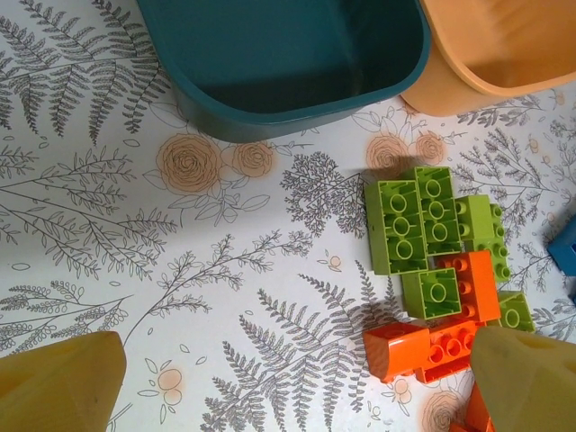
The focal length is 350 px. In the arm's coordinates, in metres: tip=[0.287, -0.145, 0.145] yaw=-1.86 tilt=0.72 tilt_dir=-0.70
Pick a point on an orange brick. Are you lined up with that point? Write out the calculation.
Orange brick: at (472, 265)
Where the gripper would land if lowered straight down: (227, 313)
Error right in the image ≈ 0.163 m
Error up in the image ≈ 0.028 m
Image right, in the arm's axes = (cos(yaw), sin(yaw)) = (cos(-1.86), sin(-1.86)) = (-0.285, -0.958)
Image up, in the arm's axes = (-sin(yaw), cos(yaw)) = (0.958, -0.285)
Move = error right × image right + error up × image up = 0.163 × (-0.285, -0.958) + 0.028 × (0.958, -0.285) = (-0.020, -0.164) m
Goal = tip + move = (0.287, -0.145) + (-0.020, -0.164) = (0.267, -0.309) m
Distance to move = √((-0.020)² + (-0.164)²) = 0.165 m
Lined up (within 0.02 m)? 0.165 ≥ 0.02, so no
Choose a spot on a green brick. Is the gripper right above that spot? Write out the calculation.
Green brick: at (430, 292)
Where the gripper would land if lowered straight down: (227, 313)
Error right in the image ≈ 0.135 m
Error up in the image ≈ 0.011 m
Image right, in the arm's axes = (cos(yaw), sin(yaw)) = (cos(-1.86), sin(-1.86)) = (-0.285, -0.958)
Image up, in the arm's axes = (-sin(yaw), cos(yaw)) = (0.958, -0.285)
Move = error right × image right + error up × image up = 0.135 × (-0.285, -0.958) + 0.011 × (0.958, -0.285) = (-0.028, -0.132) m
Goal = tip + move = (0.287, -0.145) + (-0.028, -0.132) = (0.259, -0.277) m
Distance to move = √((-0.028)² + (-0.132)²) = 0.135 m
Lined up (within 0.02 m)? 0.135 ≥ 0.02, so no
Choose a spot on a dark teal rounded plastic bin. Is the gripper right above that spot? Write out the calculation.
Dark teal rounded plastic bin: at (261, 69)
Where the gripper would land if lowered straight down: (227, 313)
Error right in the image ≈ 0.019 m
Error up in the image ≈ 0.164 m
Image right, in the arm's axes = (cos(yaw), sin(yaw)) = (cos(-1.86), sin(-1.86)) = (-0.285, -0.958)
Image up, in the arm's axes = (-sin(yaw), cos(yaw)) = (0.958, -0.285)
Move = error right × image right + error up × image up = 0.019 × (-0.285, -0.958) + 0.164 × (0.958, -0.285) = (0.152, -0.065) m
Goal = tip + move = (0.287, -0.145) + (0.152, -0.065) = (0.439, -0.210) m
Distance to move = √(0.152² + (-0.065)²) = 0.165 m
Lined up (within 0.02 m)? 0.165 ≥ 0.02, so no
